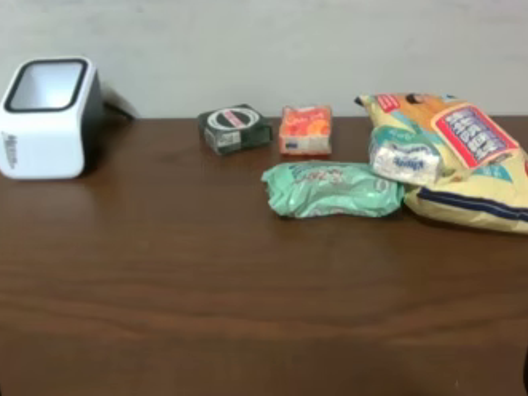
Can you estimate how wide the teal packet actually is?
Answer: 41 millimeters
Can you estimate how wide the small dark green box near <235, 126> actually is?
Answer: 65 millimeters
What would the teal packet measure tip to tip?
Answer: 105 millimeters
